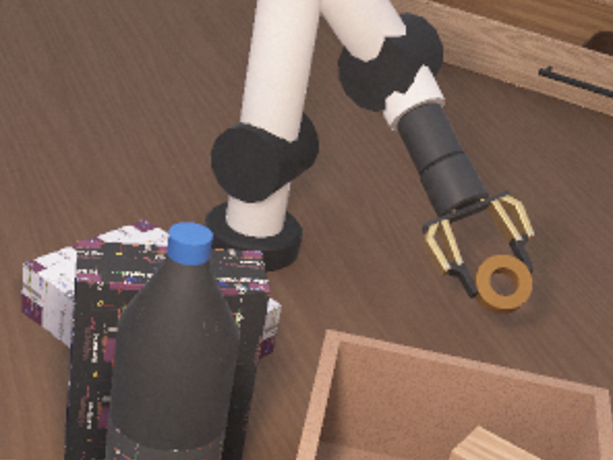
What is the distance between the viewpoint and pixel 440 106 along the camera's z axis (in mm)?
1344

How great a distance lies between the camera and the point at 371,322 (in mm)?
1341

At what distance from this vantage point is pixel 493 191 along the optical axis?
1678mm

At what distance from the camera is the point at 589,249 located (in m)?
1.57

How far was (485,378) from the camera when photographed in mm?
1082

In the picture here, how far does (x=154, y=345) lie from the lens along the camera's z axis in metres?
0.83

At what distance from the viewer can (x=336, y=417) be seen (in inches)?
44.31

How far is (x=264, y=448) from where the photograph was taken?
1122mm
